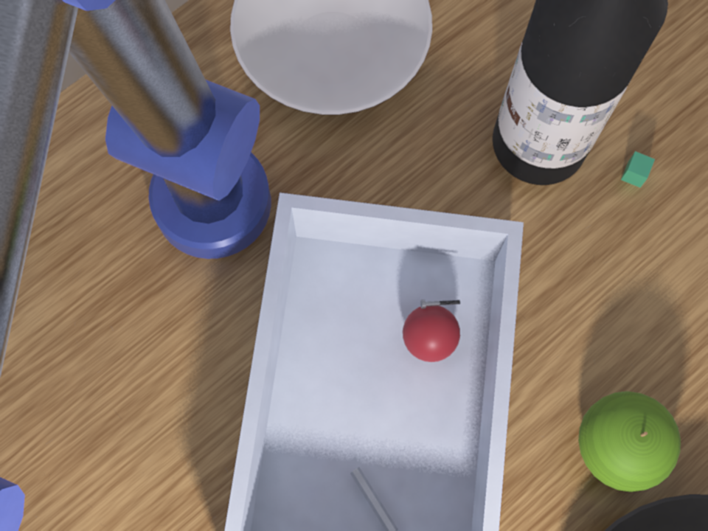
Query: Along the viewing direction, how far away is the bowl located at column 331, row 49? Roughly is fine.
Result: 90 cm
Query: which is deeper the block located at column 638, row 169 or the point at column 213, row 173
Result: the block located at column 638, row 169
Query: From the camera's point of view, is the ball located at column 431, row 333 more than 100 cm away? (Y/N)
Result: N
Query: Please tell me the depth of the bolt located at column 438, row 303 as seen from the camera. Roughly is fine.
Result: 79 cm
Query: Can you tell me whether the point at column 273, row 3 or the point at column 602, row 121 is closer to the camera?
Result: the point at column 602, row 121
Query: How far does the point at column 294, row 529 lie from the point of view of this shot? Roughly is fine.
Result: 77 cm
